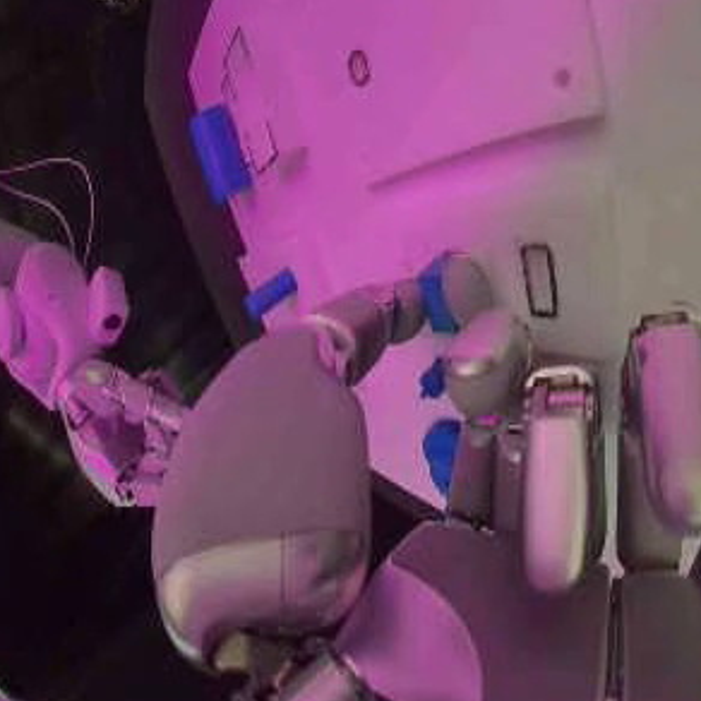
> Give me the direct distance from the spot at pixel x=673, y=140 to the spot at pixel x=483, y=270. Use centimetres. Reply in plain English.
distance from the spot at pixel x=673, y=140 to the spot at pixel x=483, y=270 is roughly 7.6 cm
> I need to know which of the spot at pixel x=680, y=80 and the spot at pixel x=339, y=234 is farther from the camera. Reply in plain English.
Of the two, the spot at pixel x=680, y=80 and the spot at pixel x=339, y=234, the farther is the spot at pixel x=339, y=234.
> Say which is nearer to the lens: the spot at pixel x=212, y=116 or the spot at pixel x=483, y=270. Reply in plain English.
Out of the spot at pixel x=212, y=116 and the spot at pixel x=483, y=270, closest to the camera is the spot at pixel x=483, y=270.
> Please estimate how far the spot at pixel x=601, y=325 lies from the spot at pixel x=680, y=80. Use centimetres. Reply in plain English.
The 3D distance between the spot at pixel x=601, y=325 and the spot at pixel x=680, y=80 comes to 6.8 cm.
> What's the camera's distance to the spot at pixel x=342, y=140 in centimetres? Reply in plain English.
Measured from the camera, the spot at pixel x=342, y=140 is 14.6 cm away.
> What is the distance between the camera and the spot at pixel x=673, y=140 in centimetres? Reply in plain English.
In this image, the depth of the spot at pixel x=673, y=140 is roughly 5.0 cm.
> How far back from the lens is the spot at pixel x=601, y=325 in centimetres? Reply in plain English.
The estimated depth of the spot at pixel x=601, y=325 from the camera is 8.8 cm.
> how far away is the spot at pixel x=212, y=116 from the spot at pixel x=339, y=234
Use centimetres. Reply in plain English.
The distance from the spot at pixel x=339, y=234 to the spot at pixel x=212, y=116 is 13.7 cm.
